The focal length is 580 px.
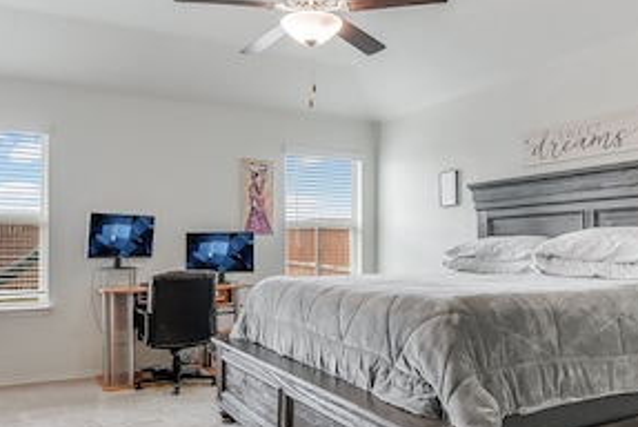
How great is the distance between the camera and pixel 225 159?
574cm

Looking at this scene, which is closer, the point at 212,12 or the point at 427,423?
the point at 427,423

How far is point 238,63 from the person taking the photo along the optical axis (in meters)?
5.35

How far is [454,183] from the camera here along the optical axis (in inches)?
214

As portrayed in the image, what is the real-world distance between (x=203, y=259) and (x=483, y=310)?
3.65 meters

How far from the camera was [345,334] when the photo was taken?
8.44 feet

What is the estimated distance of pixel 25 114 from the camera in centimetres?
492

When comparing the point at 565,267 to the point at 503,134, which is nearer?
the point at 565,267

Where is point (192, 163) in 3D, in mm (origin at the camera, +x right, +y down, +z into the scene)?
(-1218, -465, 5576)

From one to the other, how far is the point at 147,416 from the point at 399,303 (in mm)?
2303

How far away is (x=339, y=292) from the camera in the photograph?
2776 mm

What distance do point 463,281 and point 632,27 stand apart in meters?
2.11

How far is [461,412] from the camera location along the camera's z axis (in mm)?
1942

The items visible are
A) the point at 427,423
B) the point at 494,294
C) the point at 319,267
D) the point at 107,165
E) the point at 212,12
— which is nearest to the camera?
the point at 427,423

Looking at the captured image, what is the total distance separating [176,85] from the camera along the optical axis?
5.37 meters

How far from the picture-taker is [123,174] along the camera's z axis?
17.3ft

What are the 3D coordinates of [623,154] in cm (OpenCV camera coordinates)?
(208, -39, 399)

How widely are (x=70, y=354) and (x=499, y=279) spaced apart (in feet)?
11.9

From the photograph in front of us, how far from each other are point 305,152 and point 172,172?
1471 mm

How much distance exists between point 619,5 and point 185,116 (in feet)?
12.1

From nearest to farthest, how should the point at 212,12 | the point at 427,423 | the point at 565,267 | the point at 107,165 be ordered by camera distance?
1. the point at 427,423
2. the point at 565,267
3. the point at 212,12
4. the point at 107,165

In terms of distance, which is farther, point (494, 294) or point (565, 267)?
point (565, 267)

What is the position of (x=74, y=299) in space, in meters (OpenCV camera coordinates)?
(-2.13, 0.76, 5.00)
